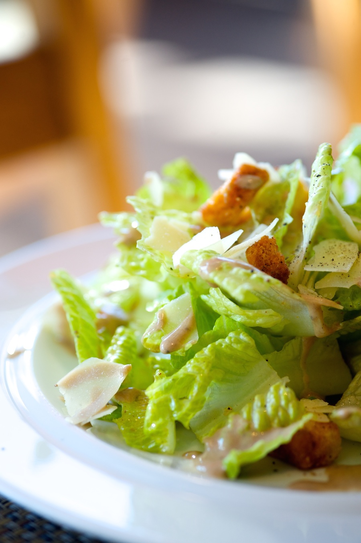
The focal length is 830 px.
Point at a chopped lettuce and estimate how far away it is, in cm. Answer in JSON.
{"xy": [313, 207], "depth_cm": 38.0}
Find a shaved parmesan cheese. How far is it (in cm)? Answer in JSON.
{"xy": [90, 388], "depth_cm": 38.6}
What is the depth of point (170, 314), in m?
0.391
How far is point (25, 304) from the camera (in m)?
0.513
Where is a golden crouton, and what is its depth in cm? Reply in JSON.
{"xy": [311, 446], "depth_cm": 34.4}
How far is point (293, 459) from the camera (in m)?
0.349
